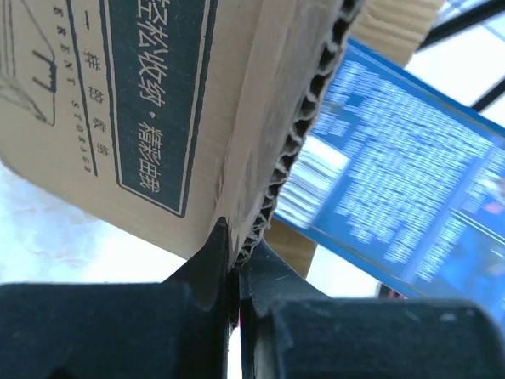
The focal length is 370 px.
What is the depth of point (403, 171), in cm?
19.3
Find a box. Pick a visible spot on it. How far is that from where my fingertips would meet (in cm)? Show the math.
Where the fingertips would meet: at (237, 223), depth ≈ 14.9 cm
Box: at (445, 205), depth ≈ 19.3 cm
Forward = object depth - fingertip depth = 19.3 - 14.9 = 4.4 cm
Right of the fingertips ≈ 11.0 cm
Down from the fingertips ≈ -0.4 cm
Distance = √(forward² + right² + down²) = √(4.4² + 11.0² + (-0.4)²) = 11.9 cm
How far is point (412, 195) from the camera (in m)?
0.193
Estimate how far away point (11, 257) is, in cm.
31.0
